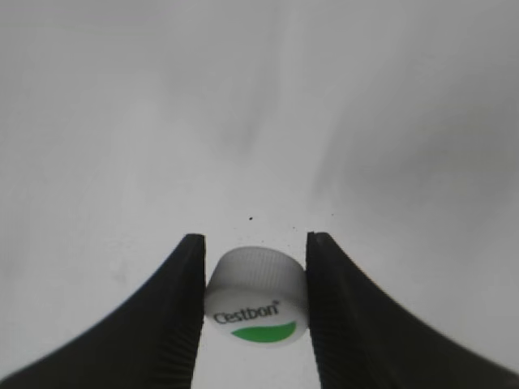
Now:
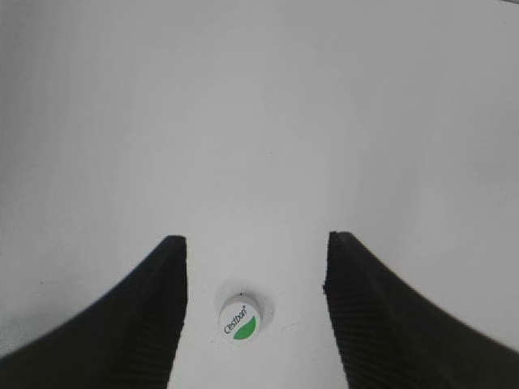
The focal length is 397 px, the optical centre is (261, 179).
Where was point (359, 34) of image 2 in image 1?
out of view
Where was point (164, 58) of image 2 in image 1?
out of view
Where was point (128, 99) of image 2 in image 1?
out of view
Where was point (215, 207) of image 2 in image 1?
[203, 48]
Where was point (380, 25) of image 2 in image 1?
out of view
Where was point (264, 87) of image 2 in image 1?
out of view
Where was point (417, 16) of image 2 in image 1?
out of view
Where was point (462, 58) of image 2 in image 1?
out of view
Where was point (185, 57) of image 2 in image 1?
out of view
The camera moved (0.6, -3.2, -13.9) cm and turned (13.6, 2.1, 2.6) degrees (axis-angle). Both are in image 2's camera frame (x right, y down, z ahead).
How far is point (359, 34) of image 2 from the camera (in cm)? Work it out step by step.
In image 1: out of view, so can't triangulate
Depth ≈ 28.8 cm
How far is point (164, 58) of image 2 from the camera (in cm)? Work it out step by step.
In image 1: out of view, so can't triangulate
Depth ≈ 29.3 cm
